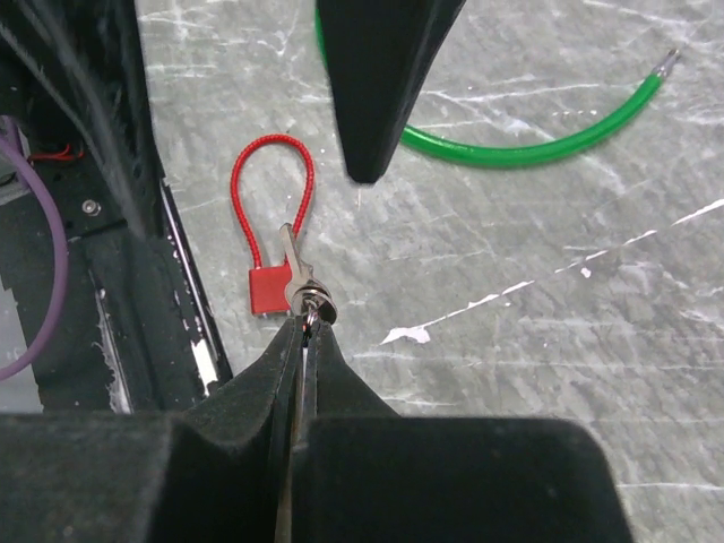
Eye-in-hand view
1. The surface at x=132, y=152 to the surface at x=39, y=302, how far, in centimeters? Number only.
30
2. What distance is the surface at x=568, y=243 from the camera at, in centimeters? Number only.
36
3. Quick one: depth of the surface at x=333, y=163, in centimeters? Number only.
37
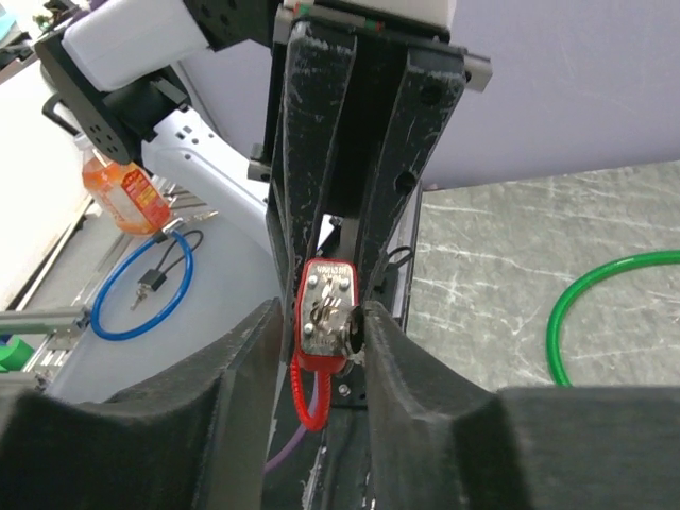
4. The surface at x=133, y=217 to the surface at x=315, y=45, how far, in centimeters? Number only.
77
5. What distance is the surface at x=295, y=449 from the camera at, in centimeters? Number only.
46
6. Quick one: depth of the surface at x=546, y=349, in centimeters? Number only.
46
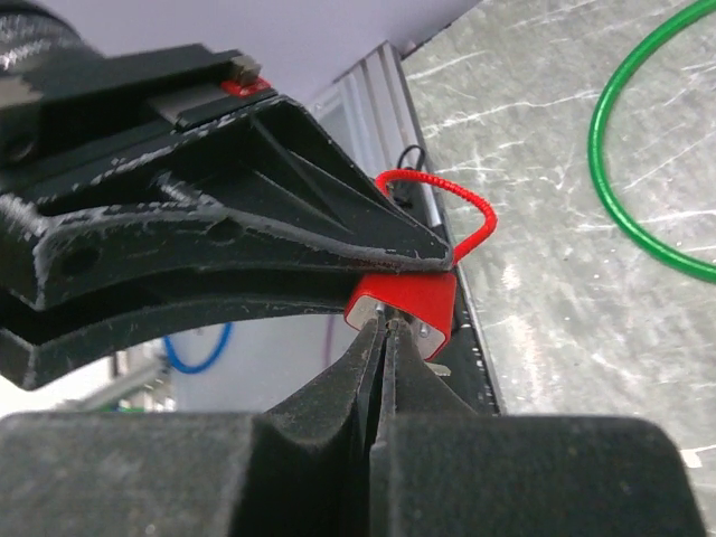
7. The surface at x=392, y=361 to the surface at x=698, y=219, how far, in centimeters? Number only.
37
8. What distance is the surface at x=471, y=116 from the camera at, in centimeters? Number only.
52
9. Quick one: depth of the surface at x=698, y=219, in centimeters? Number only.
36
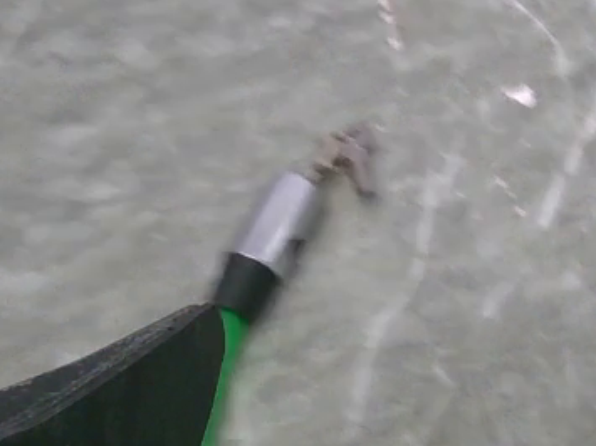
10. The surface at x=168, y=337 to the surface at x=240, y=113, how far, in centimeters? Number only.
22
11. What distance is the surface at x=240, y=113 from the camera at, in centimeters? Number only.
34
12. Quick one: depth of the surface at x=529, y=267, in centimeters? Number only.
25
